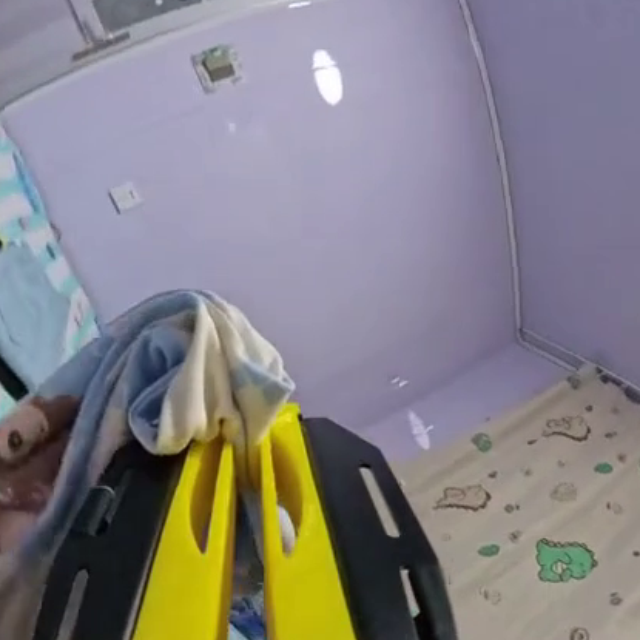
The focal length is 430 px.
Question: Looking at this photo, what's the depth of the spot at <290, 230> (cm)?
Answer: The spot at <290, 230> sits 206.9 centimetres from the camera.

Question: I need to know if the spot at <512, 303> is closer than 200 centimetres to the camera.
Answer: no

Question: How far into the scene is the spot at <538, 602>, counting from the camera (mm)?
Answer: The range from the camera to the spot at <538, 602> is 1296 millimetres.

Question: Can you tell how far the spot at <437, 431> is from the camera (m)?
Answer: Looking through the camera, the spot at <437, 431> is about 2.348 metres away.

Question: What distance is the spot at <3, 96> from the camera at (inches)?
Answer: The distance between the lens and the spot at <3, 96> is 54.9 inches.

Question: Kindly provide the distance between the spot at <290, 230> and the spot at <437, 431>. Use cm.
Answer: As the crow flies, the spot at <290, 230> to the spot at <437, 431> is 133.5 centimetres.

